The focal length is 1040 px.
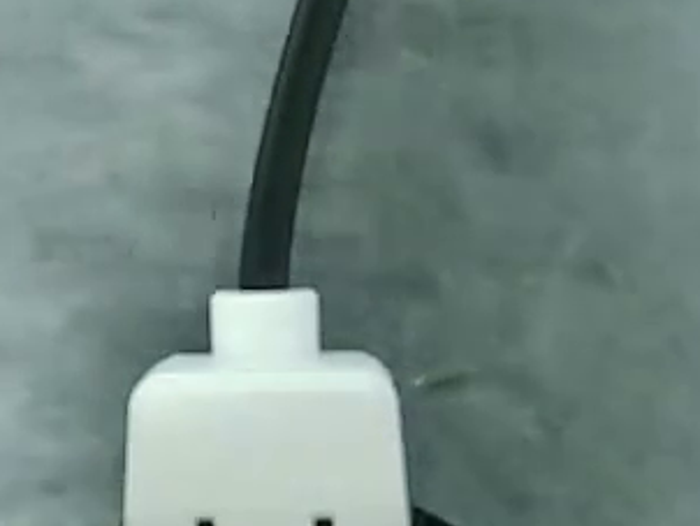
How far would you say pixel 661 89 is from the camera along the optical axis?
0.137 metres

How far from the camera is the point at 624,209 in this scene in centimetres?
13.7

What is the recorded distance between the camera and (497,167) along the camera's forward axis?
134 millimetres

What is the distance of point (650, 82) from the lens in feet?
0.450

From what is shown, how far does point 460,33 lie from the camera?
134 mm

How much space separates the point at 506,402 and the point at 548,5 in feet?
0.162

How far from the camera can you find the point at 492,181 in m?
0.134

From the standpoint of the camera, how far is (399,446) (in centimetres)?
10.6

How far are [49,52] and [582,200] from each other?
0.068 metres

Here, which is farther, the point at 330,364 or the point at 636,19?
the point at 636,19

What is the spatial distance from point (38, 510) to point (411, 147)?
65 millimetres

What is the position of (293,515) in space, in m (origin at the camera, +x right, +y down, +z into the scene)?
(-0.006, 0.026, 0.105)

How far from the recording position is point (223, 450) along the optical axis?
105 mm

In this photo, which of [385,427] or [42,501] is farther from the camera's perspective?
[42,501]

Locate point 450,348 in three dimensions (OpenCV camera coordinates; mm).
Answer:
(13, 11, 134)

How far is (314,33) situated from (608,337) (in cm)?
5.3

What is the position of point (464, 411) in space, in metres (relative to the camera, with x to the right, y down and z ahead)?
(0.015, 0.019, 0.134)

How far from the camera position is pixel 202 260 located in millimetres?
129

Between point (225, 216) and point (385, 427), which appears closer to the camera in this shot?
point (385, 427)

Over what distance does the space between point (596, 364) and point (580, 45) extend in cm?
4.0
